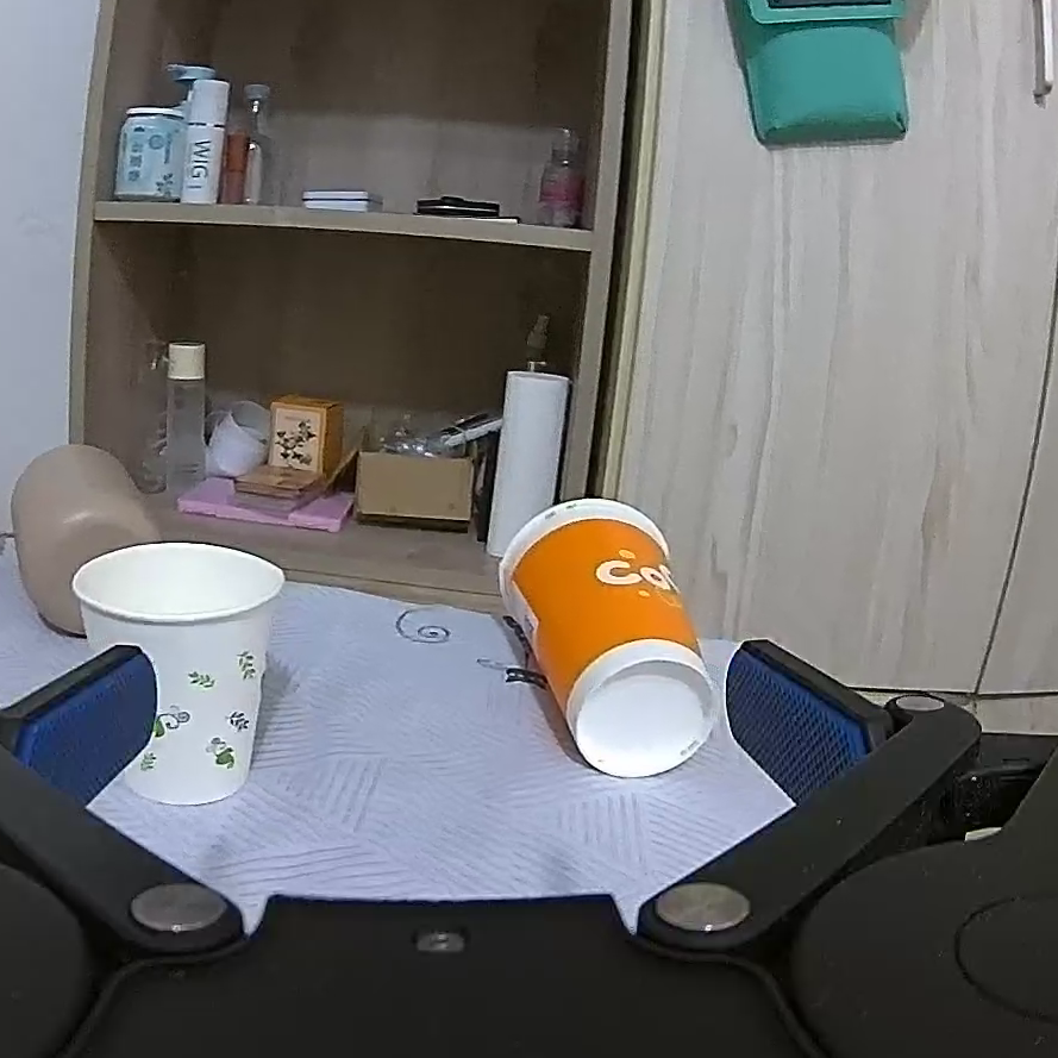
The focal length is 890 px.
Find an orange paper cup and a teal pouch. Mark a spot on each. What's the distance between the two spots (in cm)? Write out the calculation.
Orange paper cup: pixel (590, 590), depth: about 37.6 cm
Teal pouch: pixel (815, 10), depth: about 56.7 cm
Gap across the image: about 45.1 cm
Depth gap = 56.7 - 37.6 = 19.1 cm
Distance = sqrt(gap across the image^2 + depth gap^2) = sqrt(45.1^2 + 19.1^2) = 49.0 cm
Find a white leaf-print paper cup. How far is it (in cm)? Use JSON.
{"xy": [220, 627], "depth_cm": 27.6}
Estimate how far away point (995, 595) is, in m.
0.682
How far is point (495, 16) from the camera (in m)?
0.943
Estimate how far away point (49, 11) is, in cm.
107.0
